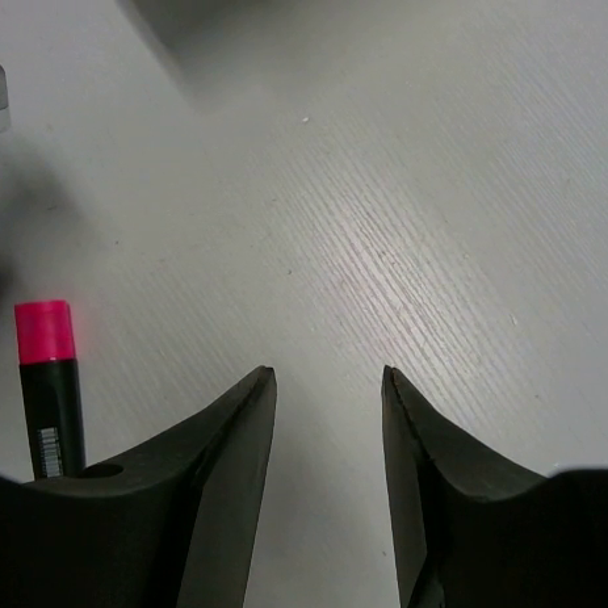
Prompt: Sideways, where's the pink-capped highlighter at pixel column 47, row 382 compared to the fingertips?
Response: 15.1 centimeters to the left

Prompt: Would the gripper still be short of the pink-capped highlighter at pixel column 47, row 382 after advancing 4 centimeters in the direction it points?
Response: yes

